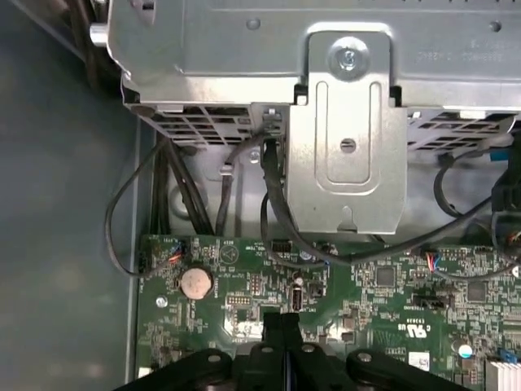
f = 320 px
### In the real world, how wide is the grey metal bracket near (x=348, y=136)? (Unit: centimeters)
4.8

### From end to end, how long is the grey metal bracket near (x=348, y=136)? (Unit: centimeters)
8.1

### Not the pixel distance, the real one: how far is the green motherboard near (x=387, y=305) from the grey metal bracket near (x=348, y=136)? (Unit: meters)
0.130

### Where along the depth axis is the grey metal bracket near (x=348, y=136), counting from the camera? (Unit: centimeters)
13.2

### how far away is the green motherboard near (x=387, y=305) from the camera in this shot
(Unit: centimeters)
20.8

